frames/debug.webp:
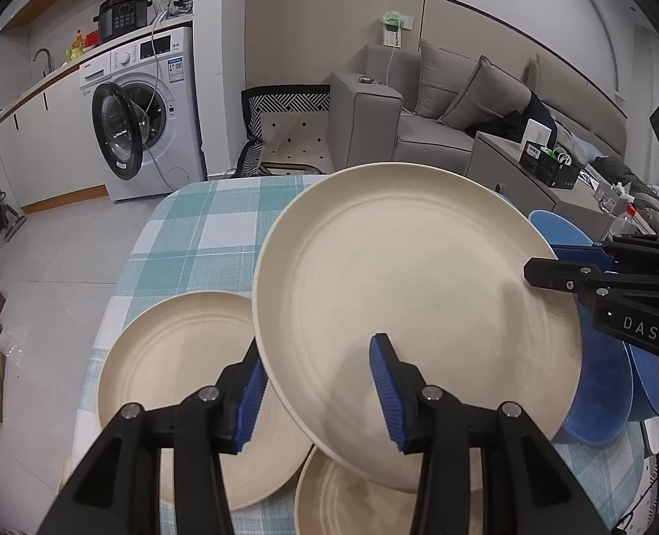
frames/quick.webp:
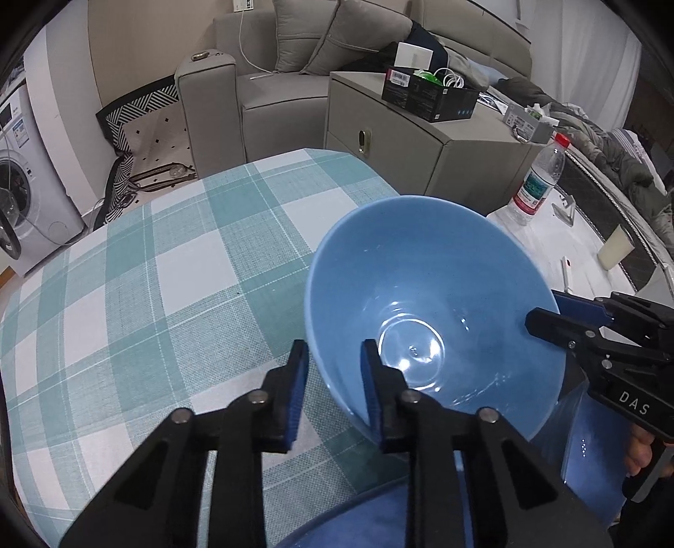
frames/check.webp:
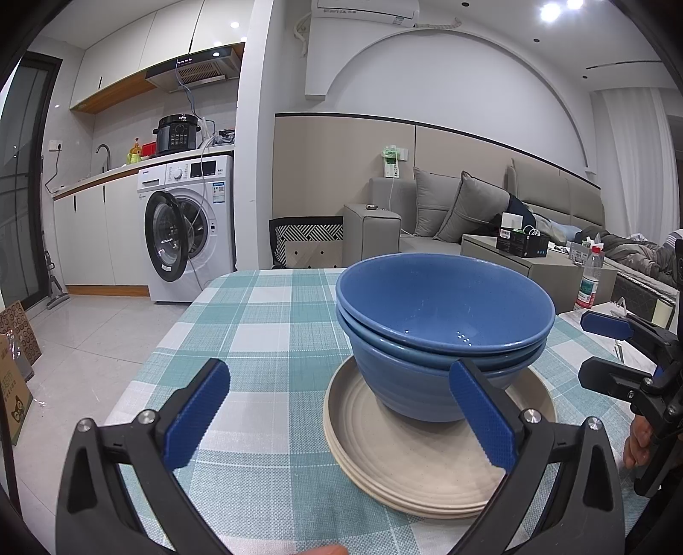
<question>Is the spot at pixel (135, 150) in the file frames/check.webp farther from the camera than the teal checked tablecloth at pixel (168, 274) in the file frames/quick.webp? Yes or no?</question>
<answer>Yes.</answer>
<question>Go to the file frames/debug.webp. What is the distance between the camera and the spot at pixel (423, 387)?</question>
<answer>8.0 cm.</answer>
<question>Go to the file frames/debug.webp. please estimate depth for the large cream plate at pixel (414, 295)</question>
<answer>15.1 cm.</answer>
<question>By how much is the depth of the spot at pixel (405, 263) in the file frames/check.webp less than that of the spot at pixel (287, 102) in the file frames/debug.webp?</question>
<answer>119.8 cm.</answer>
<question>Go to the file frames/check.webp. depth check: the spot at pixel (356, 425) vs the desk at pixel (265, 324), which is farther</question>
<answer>The desk at pixel (265, 324).</answer>
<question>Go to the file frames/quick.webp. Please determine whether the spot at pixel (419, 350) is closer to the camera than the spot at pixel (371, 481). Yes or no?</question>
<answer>No.</answer>
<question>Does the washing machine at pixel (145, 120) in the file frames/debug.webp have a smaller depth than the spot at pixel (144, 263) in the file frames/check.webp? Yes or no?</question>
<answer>Yes.</answer>
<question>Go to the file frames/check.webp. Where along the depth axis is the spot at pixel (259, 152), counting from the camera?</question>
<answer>127.3 cm.</answer>
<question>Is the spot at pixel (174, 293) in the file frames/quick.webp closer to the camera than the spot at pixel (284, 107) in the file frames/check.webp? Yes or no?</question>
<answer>Yes.</answer>
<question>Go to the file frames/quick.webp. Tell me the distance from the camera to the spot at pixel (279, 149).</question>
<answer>84.6 cm.</answer>
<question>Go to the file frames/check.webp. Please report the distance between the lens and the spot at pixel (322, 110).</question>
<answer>163.3 cm.</answer>
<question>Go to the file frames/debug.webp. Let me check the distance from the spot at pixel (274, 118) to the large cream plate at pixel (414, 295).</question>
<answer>171.8 cm.</answer>
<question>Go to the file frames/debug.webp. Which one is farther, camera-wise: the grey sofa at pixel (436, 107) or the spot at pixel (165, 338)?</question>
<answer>The grey sofa at pixel (436, 107).</answer>
